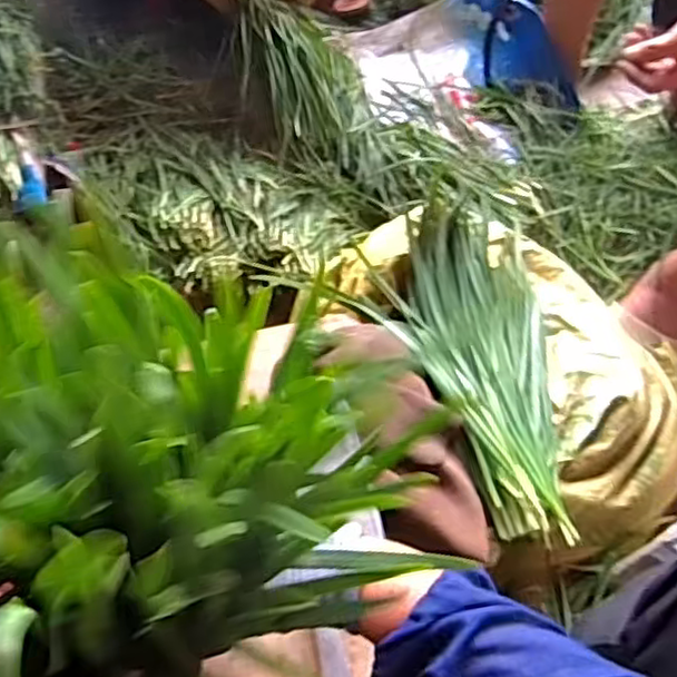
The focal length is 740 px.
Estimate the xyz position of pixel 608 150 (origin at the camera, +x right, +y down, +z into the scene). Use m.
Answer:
(0.440, -0.311, 1.214)

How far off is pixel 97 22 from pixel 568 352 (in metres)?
1.010

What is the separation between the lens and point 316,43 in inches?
46.57

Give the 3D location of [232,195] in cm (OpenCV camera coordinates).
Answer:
(-15.7, -21.2, 105.7)

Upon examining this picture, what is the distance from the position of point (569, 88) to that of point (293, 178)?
51.3 centimetres

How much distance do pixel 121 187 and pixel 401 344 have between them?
1.980ft

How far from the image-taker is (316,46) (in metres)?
1.175

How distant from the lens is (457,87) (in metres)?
1.322

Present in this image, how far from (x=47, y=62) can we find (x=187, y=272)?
497mm

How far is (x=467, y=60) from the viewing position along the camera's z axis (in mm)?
1340

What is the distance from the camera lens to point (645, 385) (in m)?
0.860

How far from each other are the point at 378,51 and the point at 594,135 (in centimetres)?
44.2

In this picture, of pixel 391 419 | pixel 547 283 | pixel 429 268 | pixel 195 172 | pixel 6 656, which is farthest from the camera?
pixel 195 172

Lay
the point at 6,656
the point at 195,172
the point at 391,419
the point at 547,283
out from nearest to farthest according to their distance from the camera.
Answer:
the point at 6,656 → the point at 391,419 → the point at 547,283 → the point at 195,172

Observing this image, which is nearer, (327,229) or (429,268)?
(429,268)

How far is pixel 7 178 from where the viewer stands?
0.979 meters

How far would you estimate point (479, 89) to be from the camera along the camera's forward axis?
1.303m

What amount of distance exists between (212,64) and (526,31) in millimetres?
555

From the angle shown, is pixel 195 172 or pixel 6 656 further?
pixel 195 172

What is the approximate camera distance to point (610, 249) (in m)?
1.145

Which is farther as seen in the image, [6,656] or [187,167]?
[187,167]

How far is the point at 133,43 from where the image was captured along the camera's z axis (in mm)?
1235

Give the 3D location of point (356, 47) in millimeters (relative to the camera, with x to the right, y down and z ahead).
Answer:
(37, -579, 1403)
